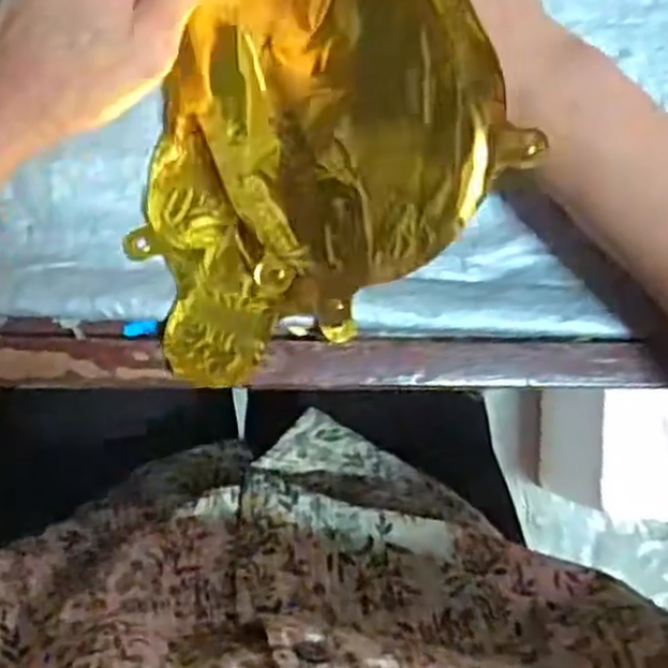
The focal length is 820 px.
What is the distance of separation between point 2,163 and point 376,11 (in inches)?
6.23

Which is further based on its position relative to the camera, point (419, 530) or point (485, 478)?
point (485, 478)

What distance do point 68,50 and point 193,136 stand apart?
0.081 meters

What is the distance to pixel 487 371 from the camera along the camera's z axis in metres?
0.375

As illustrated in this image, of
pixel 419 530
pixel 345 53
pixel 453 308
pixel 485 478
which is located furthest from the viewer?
pixel 485 478

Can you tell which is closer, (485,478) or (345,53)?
(345,53)

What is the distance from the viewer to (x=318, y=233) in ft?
1.128

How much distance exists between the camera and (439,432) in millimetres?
571

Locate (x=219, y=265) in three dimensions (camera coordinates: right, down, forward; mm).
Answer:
(-52, -31, 358)

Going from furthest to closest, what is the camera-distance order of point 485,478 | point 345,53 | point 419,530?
point 485,478 → point 419,530 → point 345,53

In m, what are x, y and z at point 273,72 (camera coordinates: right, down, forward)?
(-0.027, -0.113, 0.343)

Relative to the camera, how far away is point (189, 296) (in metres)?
0.353

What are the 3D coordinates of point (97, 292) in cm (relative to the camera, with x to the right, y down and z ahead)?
(-10.6, -1.9, 34.8)

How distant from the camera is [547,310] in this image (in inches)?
15.05

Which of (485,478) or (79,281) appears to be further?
(485,478)

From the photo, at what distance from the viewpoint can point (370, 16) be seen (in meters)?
0.323

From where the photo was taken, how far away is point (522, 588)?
0.425 m

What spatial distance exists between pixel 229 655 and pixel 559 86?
0.818 feet

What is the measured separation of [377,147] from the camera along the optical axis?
0.332m

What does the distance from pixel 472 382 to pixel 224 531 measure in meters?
0.144

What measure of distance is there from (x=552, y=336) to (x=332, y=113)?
13.9 centimetres

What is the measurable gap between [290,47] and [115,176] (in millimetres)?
96

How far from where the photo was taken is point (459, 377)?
0.374 m
